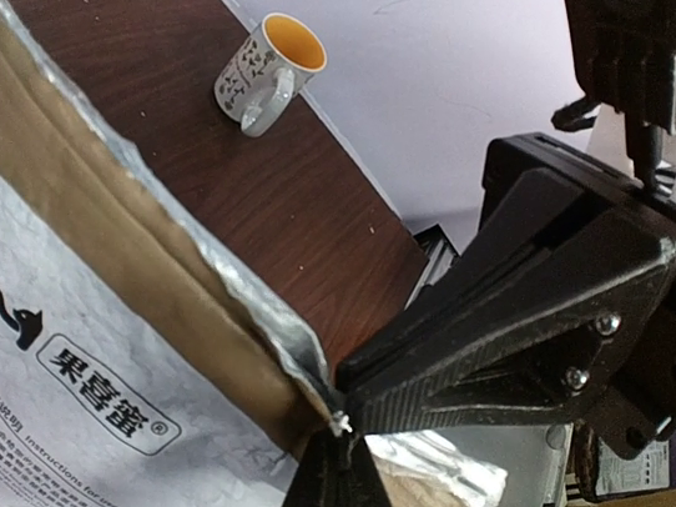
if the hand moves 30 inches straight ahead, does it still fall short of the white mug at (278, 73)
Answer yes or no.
no

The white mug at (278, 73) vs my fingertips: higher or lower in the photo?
The white mug at (278, 73) is higher in the photo.

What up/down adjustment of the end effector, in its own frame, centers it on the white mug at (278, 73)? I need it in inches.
The up/down offset of the white mug at (278, 73) from the tool axis, in the tool frame, is 2.6 inches up.

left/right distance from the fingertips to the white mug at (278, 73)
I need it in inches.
Roughly 2.4 inches to the left for the white mug at (278, 73).

